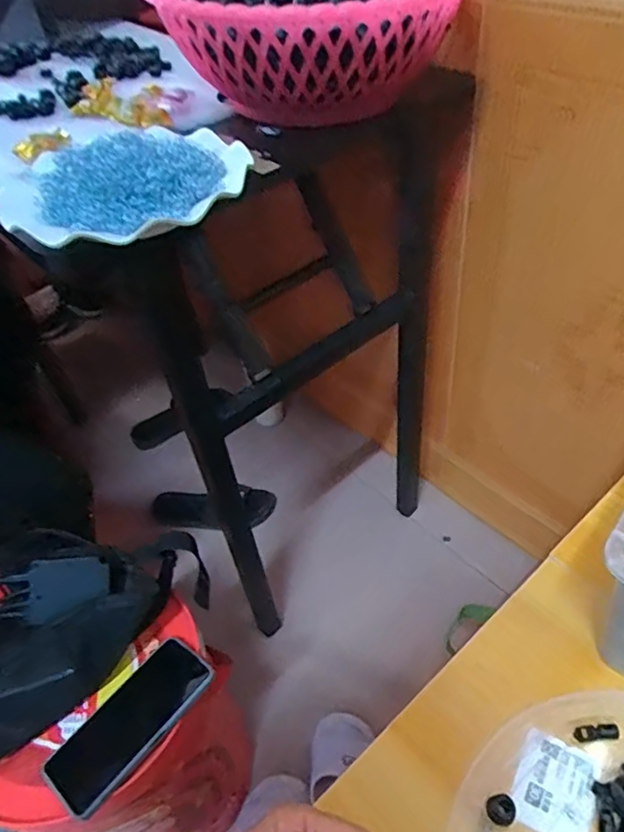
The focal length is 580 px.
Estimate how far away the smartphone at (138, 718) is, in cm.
56.8
